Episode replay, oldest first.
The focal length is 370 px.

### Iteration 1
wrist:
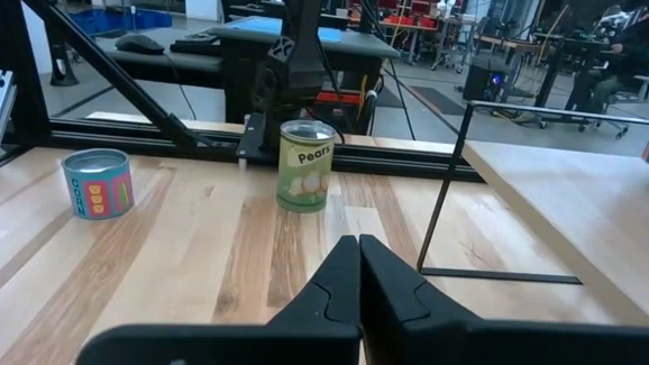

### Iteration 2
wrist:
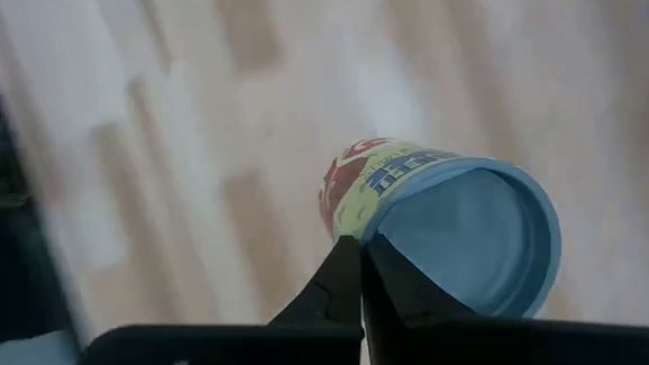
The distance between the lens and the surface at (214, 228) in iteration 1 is 0.411m.
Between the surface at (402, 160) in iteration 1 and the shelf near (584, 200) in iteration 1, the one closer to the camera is the shelf near (584, 200) in iteration 1.
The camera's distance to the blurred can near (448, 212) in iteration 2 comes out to 0.130m.
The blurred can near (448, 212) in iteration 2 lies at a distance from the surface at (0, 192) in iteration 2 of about 0.334m.
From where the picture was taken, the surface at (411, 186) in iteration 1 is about 0.573m away.
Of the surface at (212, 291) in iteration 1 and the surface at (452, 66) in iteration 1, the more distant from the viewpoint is the surface at (452, 66) in iteration 1.
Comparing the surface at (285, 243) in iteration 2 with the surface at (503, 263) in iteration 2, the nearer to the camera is the surface at (503, 263) in iteration 2.
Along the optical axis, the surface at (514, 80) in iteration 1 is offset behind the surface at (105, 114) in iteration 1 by 3.259m.
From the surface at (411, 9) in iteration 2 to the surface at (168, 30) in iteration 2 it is 0.193m.
